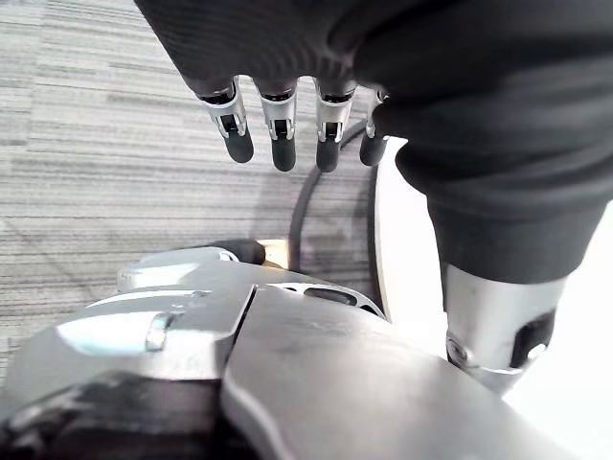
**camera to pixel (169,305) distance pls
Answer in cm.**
10.7 cm

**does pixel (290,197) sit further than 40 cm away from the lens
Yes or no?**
yes

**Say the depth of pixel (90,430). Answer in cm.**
6.4 cm

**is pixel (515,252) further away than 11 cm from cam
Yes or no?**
no

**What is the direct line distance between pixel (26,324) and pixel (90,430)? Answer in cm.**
60.8 cm

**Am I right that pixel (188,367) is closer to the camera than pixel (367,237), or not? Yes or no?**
yes

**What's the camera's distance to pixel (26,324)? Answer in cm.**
48.0 cm

